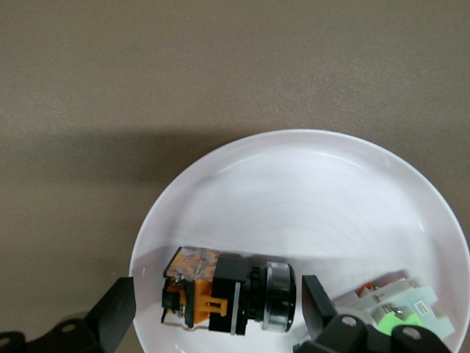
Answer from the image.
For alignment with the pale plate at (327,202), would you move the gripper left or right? right
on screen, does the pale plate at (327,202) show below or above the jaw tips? above
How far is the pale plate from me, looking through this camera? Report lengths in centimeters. 15.8
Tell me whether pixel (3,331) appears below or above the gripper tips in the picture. below
